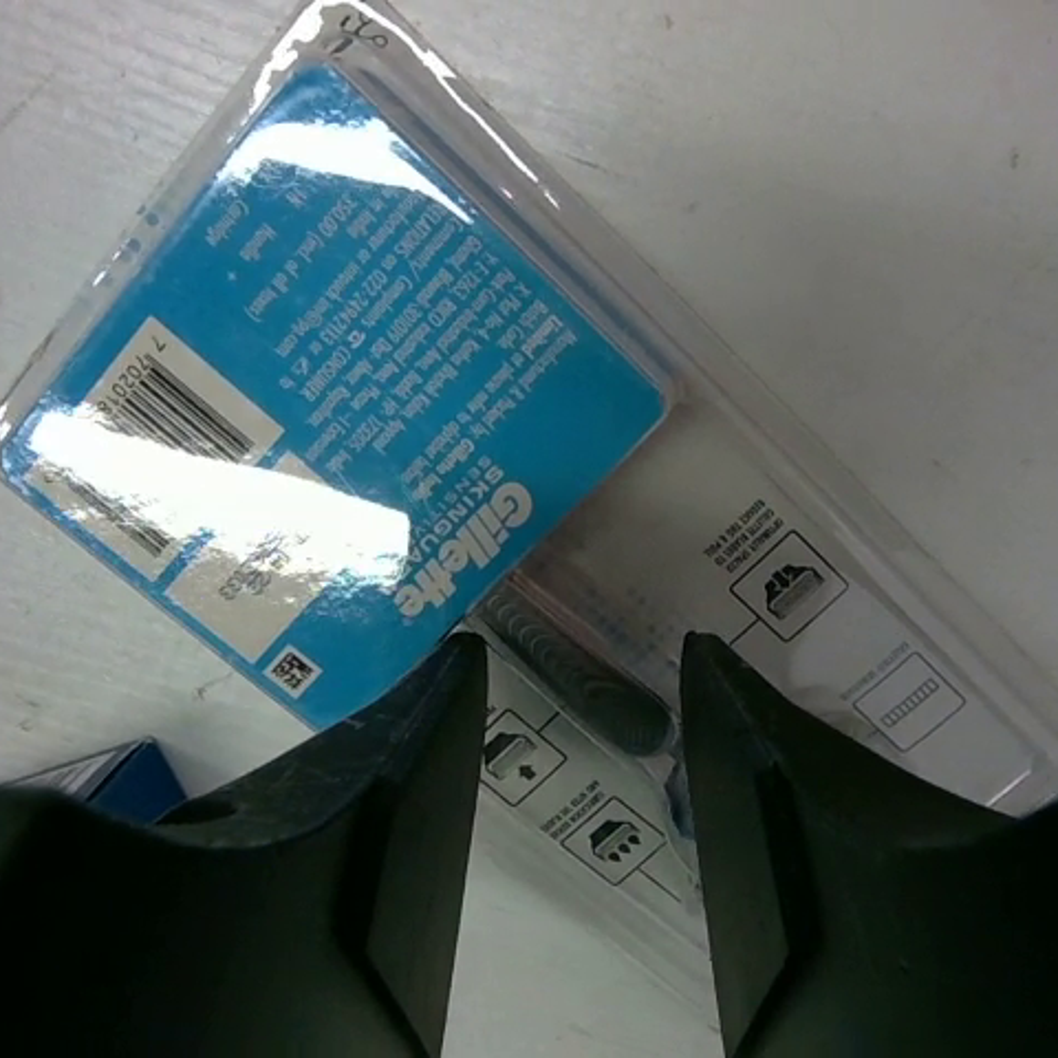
Question: distance camera the blue blister card at column 336, row 406
Report lengths in inches. No need to be exact. Just the number.
Answer: 5

Question: Determine the physical width of the blue blister card at column 336, row 406. Report lengths in inches. No need to be exact. Just the number.
Answer: 3

